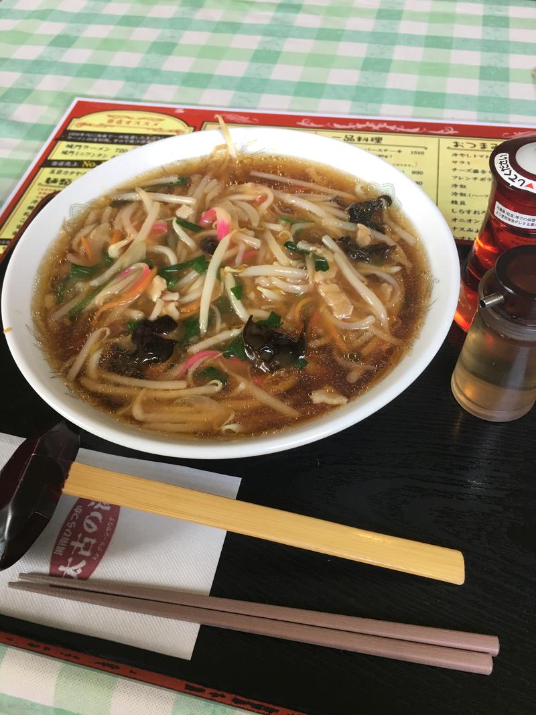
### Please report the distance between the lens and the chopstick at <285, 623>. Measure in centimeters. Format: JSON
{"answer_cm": 34.1}

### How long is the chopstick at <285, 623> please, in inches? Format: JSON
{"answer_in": 8.7}

